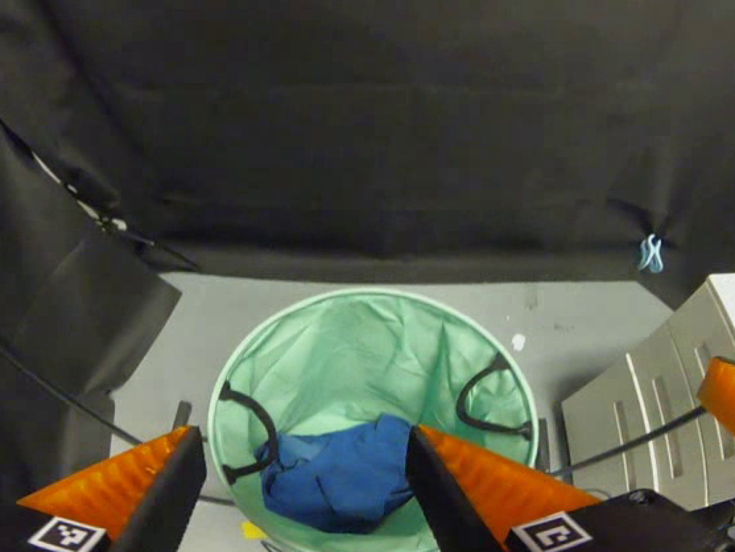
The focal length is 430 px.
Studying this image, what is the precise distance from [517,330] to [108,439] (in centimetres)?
106.4

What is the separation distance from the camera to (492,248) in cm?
112.9

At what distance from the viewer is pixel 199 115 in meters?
0.704

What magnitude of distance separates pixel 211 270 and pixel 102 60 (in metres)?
0.698

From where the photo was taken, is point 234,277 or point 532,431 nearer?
point 532,431

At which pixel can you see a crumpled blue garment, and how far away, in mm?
(339, 477), 647 mm

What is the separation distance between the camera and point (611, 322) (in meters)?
1.132

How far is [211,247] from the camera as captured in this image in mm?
1044

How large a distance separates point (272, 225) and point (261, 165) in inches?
7.77

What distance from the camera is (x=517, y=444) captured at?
449 mm

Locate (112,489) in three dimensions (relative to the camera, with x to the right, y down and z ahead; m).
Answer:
(-0.066, 0.069, 0.087)

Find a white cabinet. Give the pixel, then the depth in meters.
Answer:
(653,400), 0.565 meters

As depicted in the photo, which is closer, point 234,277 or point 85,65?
point 85,65

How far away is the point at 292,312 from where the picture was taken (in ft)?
1.673

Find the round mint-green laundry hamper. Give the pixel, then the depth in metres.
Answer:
(364,347), 0.667 metres

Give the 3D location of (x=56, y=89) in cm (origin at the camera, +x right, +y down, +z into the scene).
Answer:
(-60.7, -41.7, 59.0)

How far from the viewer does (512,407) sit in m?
0.489

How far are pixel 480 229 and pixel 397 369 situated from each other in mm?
536

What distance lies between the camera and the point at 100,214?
84.2cm

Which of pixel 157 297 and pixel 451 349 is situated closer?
pixel 451 349
